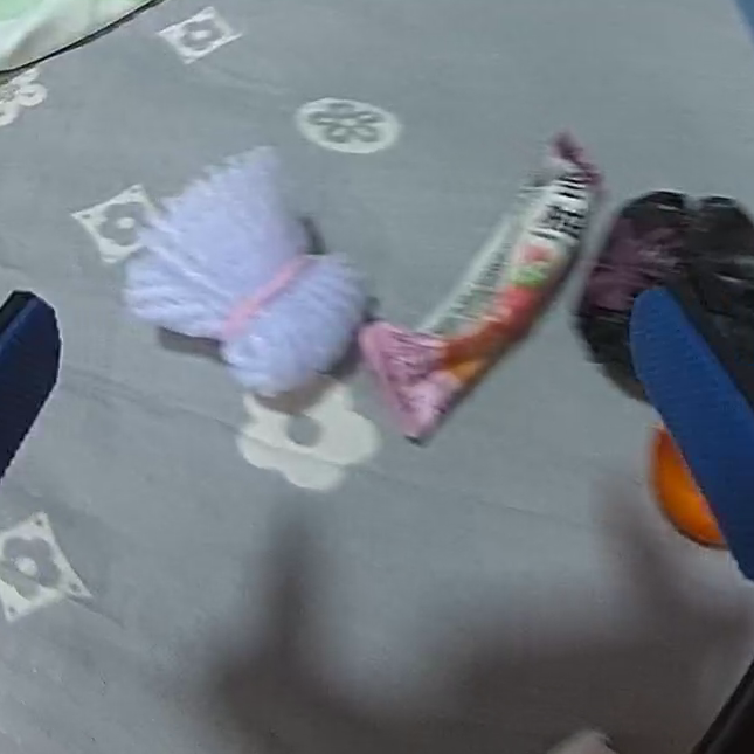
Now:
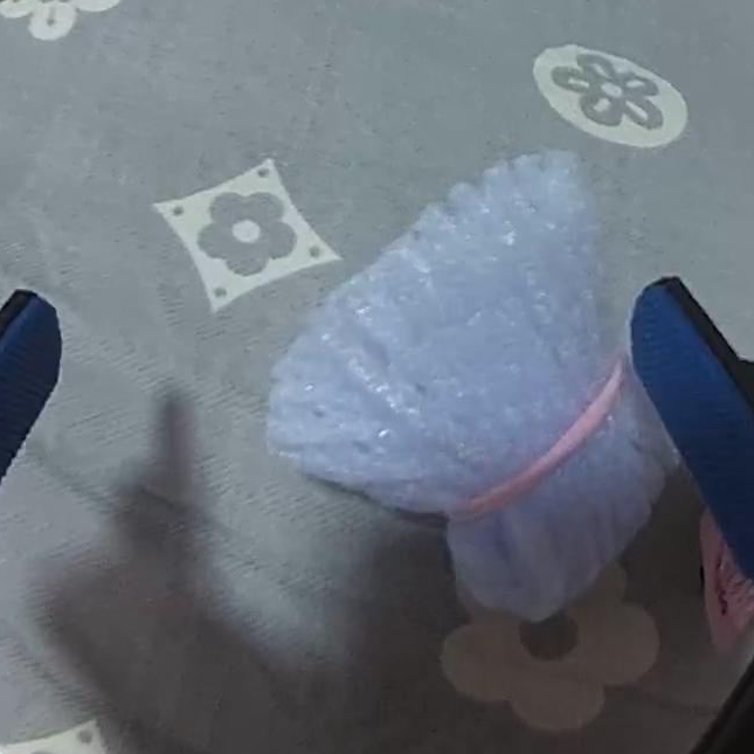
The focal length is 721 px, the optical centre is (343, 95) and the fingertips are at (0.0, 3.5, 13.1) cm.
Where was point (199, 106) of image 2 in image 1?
[95, 157]
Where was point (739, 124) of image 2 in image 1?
[441, 131]
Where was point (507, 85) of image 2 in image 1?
[279, 126]
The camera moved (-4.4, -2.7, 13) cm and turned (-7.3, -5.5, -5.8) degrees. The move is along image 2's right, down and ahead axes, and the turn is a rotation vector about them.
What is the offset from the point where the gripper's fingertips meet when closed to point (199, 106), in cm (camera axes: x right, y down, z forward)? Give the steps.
Same point in image 1: (95, 157)
Lens distortion: small
With the camera's turn undone = (95, 157) rotated by (7.3, 5.5, 5.8) degrees = (170, 43)
Shift in y = 43 - 106 = -63 px
Pixels from centre = 43 - 95 = -52 px
Depth = (focal length * move down - pixels from centre * move ahead) / shift = (721 * (-2.7) - (-52) * 13) / (-63) = (-1946.7 - (-676)) / (-63) = -1270.7 / (-63) = 20.2 cm
Right of the camera = (x - centre x) * depth / focal length = (199 - 343) * 20.2 / 721 = -4.0 cm
Down from the camera = (y - centre y) * depth / focal length = (106 - 95) * 20.2 / 721 = 0.3 cm
Offset = (right, down, depth) - fingertips = (-4.0, 0.3, 20.2) - (0.0, 3.5, 13.1) = (-4.0, -3.2, 7.1) cm
Would the fingertips close on that exact spot? no
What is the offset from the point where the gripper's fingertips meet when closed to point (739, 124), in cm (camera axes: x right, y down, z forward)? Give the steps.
Same point in image 1: (441, 131)
Lens distortion: too large to triangulate
Depth by eye ~ 19.3 cm
Right of the camera ~ 11.9 cm
Down from the camera ~ 0.9 cm
Offset = (right, down, depth) - fingertips = (11.9, 0.9, 19.3) - (0.0, 3.5, 13.1) = (11.9, -2.6, 6.2) cm
Would the fingertips close on that exact spot? no
